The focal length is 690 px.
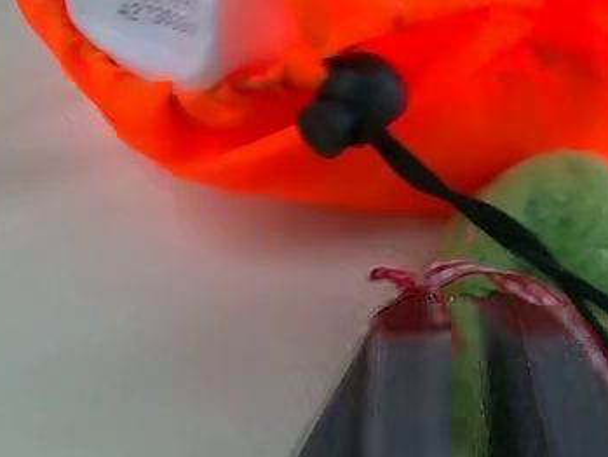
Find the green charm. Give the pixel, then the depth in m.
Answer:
[586,232], 0.122 m

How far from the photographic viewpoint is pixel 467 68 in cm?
13.8

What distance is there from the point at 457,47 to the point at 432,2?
1.8 centimetres

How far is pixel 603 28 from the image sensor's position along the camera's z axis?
13.9 cm

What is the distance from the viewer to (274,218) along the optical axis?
158mm

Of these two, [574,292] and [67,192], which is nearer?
[574,292]

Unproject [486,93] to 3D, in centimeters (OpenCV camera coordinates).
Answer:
(3.7, -2.7, 13.9)

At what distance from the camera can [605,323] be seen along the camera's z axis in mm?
112

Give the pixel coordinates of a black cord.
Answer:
[413,173]

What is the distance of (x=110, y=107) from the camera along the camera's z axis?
0.475 feet

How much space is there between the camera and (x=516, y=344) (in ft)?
0.236

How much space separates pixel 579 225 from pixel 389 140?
3.9 centimetres

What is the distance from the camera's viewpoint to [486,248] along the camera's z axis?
0.395ft

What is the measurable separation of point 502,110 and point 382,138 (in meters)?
0.037

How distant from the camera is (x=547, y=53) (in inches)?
5.51

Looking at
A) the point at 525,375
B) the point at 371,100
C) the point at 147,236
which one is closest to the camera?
the point at 525,375

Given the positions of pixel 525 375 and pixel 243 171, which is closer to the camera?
pixel 525 375

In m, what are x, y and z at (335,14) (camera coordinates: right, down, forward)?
(0.005, -0.034, 0.113)
